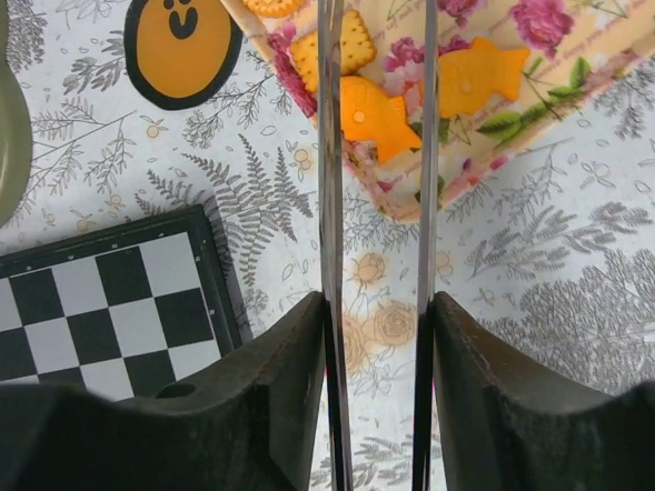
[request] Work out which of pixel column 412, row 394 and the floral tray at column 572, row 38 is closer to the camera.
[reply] floral tray at column 572, row 38
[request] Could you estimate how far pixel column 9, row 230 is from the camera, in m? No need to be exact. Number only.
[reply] 0.38
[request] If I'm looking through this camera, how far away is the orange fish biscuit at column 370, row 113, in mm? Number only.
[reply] 272
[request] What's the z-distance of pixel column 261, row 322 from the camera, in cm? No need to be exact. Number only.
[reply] 33
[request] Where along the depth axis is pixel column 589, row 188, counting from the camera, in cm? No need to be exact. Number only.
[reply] 26
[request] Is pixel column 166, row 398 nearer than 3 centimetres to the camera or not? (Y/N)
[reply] N
